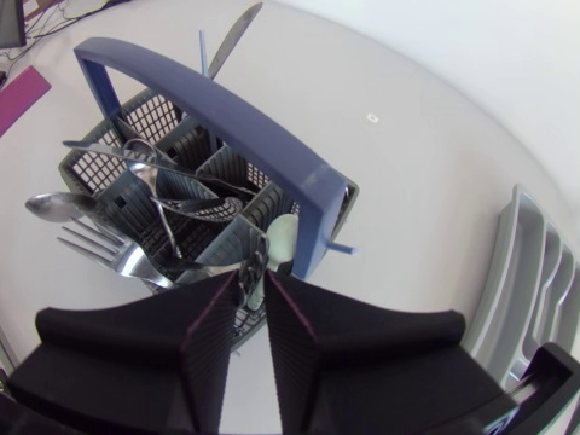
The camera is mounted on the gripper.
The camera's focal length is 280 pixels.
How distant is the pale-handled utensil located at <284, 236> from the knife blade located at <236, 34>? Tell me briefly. About 16cm.
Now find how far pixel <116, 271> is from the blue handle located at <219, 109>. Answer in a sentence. That's roughly 11cm.
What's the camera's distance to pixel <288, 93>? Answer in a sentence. Its depth is about 40cm.
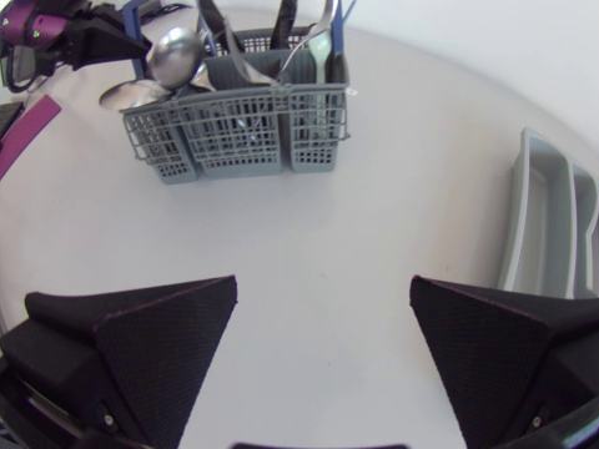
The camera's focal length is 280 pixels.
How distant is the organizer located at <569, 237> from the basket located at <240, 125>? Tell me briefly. About 37cm.
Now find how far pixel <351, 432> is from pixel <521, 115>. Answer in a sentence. That's roughly 57cm.
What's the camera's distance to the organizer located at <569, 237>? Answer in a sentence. Its depth is about 21cm.
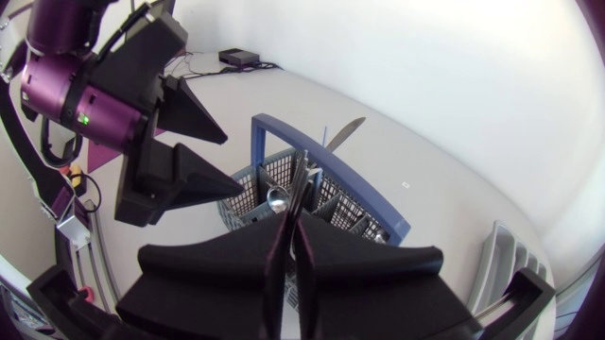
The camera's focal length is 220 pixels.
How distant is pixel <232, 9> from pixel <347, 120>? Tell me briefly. About 103cm.
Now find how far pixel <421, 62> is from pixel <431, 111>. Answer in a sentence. That's roughly 16cm.
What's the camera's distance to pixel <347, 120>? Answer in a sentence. Its depth is about 66cm.
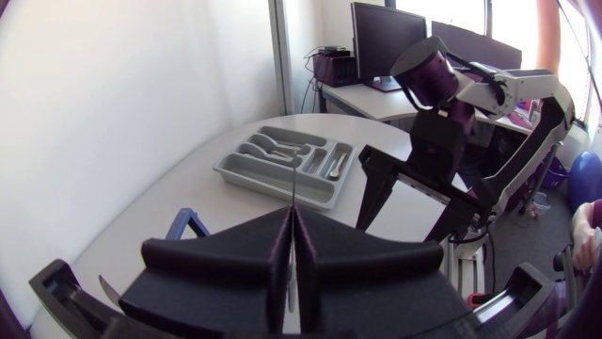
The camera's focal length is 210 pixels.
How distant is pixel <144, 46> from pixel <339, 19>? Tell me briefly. About 187cm.
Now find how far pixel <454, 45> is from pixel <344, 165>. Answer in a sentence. That's roughly 143cm.
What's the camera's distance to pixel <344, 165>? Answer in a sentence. Its depth is about 63cm.
